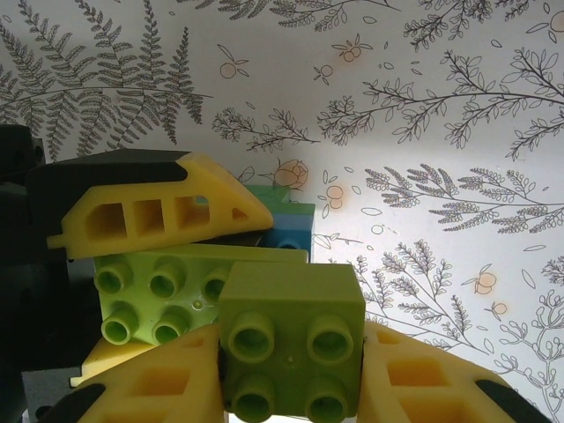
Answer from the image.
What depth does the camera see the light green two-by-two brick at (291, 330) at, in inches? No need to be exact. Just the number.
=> 3
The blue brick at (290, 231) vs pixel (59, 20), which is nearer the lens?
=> blue brick at (290, 231)
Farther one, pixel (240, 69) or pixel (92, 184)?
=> pixel (240, 69)
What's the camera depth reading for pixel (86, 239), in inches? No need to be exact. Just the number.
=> 4
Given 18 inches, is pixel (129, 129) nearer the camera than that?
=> Yes.
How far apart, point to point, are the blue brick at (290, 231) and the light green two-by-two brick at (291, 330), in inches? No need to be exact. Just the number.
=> 2
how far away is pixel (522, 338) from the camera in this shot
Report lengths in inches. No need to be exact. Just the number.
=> 8
